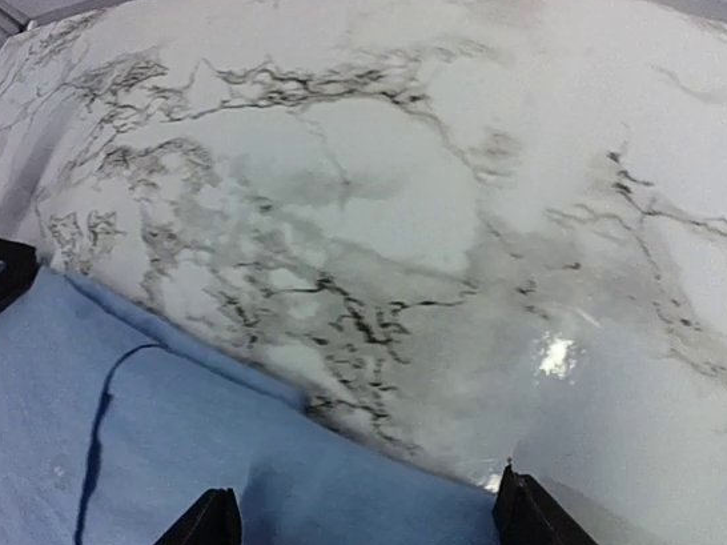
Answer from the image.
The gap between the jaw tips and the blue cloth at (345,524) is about 0.007 m.
